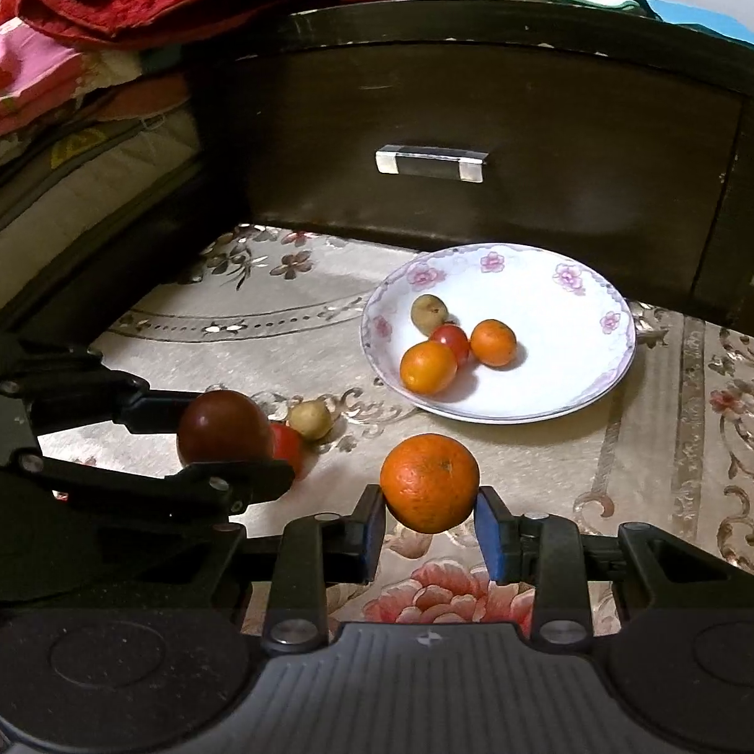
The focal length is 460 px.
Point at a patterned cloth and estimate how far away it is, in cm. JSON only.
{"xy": [707, 445], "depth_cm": 24.9}
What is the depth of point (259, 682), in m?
0.05
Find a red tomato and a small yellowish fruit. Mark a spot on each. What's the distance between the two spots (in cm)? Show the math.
Red tomato: pixel (288, 445), depth ≈ 24.8 cm
Small yellowish fruit: pixel (311, 417), depth ≈ 25.9 cm
Gap in the image plane ≈ 1.9 cm
Depth gap = 25.9 − 24.8 = 1.1 cm
Distance = √(gap in the image plane² + depth gap²) = √(1.9² + 1.1²) = 2.2 cm
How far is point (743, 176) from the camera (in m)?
0.24
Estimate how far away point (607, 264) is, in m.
0.34
